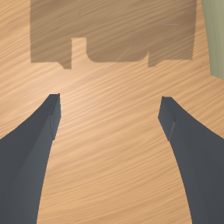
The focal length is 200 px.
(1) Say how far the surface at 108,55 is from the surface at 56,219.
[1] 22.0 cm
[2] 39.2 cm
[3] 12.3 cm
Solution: [1]
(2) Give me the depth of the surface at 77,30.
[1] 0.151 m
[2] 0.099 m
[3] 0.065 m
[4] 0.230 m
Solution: [1]
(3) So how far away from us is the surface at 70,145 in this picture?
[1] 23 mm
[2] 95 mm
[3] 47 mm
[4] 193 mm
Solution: [4]
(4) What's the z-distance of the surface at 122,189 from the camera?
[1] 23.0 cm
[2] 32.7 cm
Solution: [1]
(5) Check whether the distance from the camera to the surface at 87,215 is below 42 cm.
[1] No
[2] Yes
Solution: [2]
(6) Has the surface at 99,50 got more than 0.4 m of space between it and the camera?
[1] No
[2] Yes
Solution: [1]
